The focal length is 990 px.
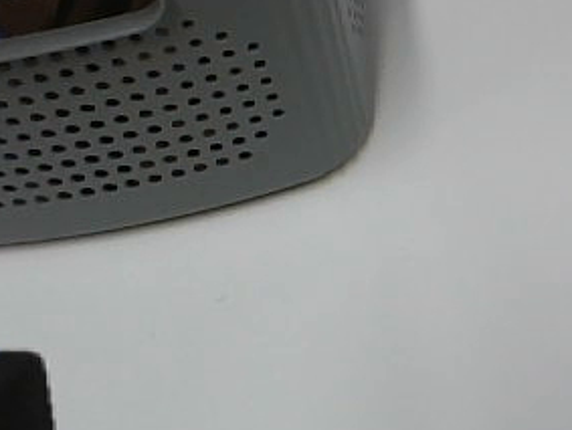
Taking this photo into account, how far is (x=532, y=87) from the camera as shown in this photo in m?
0.483

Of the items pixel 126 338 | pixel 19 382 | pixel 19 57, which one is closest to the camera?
pixel 19 382

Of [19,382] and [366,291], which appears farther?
[366,291]

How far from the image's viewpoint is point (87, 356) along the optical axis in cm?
45.3

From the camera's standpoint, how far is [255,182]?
18.42 inches

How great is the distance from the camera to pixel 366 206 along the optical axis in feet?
1.521

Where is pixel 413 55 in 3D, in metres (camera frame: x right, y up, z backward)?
(0.066, 0.084, -0.518)

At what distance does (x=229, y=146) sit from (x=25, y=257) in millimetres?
121

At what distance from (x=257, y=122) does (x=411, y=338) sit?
0.114 meters

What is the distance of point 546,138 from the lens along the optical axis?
1.511 ft

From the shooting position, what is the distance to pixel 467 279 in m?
0.424

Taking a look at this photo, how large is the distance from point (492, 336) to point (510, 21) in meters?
0.192

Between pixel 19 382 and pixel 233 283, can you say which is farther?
pixel 233 283

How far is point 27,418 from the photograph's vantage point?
11.9 cm

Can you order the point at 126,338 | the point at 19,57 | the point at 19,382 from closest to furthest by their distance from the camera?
the point at 19,382 < the point at 19,57 < the point at 126,338

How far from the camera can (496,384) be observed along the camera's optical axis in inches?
15.41

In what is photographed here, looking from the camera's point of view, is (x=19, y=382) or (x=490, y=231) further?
(x=490, y=231)

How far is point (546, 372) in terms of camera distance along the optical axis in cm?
38.8

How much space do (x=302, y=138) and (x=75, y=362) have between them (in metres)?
0.137

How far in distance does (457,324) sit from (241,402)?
94 mm

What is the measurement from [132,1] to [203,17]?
42 mm

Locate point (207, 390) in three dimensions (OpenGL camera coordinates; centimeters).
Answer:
(-3.2, -7.2, -42.6)

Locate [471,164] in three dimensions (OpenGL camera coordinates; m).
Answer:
(0.087, 0.024, -0.463)
